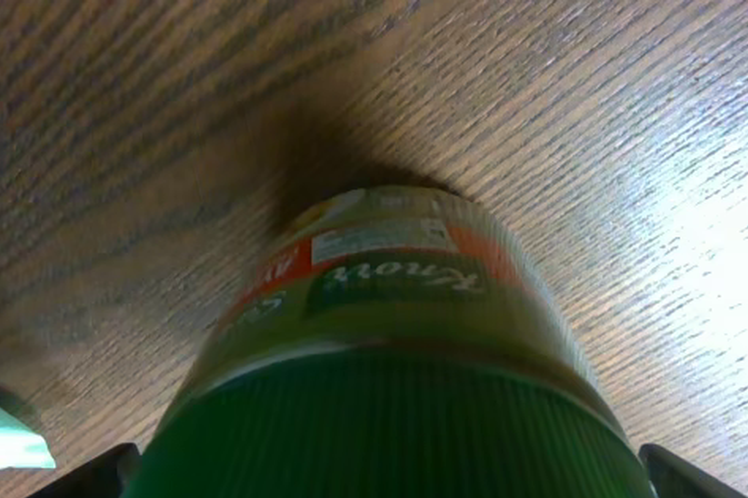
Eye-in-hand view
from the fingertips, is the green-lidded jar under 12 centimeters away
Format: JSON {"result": true}
